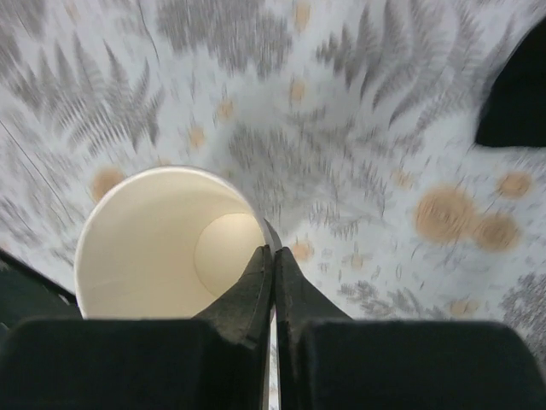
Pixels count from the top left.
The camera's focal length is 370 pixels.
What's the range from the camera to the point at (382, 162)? 29.4 centimetres.
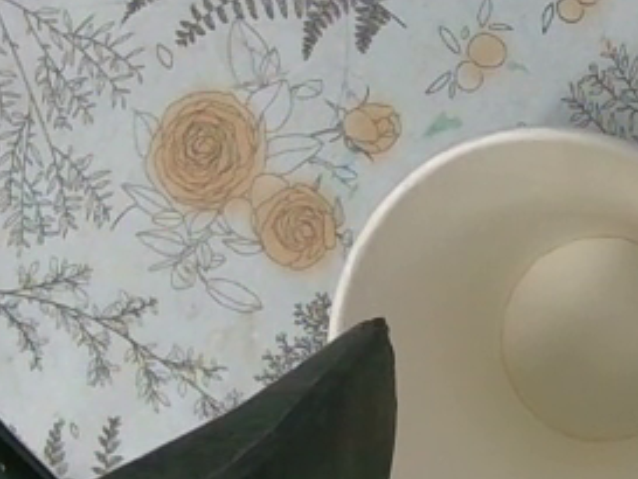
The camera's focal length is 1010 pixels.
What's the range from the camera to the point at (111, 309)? 35.9 centimetres.
